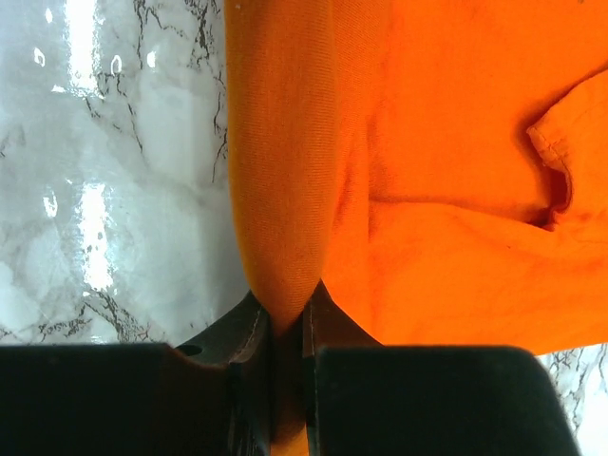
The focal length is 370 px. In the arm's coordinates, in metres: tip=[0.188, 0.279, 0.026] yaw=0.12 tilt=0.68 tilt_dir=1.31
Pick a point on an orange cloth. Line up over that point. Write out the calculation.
Orange cloth: at (408, 170)
Where the gripper would land: (285, 271)
Gap right in the picture ≈ 0.053 m
Gap up in the picture ≈ 0.041 m
Picture right, in the arm's axes = (cos(yaw), sin(yaw)) = (cos(0.12), sin(0.12)) = (0.993, 0.120)
Picture up, in the arm's axes = (-sin(yaw), cos(yaw)) = (-0.120, 0.993)
Move = gap right × picture right + gap up × picture up = 0.053 × (0.993, 0.120) + 0.041 × (-0.120, 0.993) = (0.048, 0.047) m
Goal = tip + move = (0.188, 0.279) + (0.048, 0.047) = (0.236, 0.326) m
Length of the move = √(0.048² + 0.047²) = 0.067 m
Already lined up (within 0.02 m)? 0.067 ≥ 0.02, so no
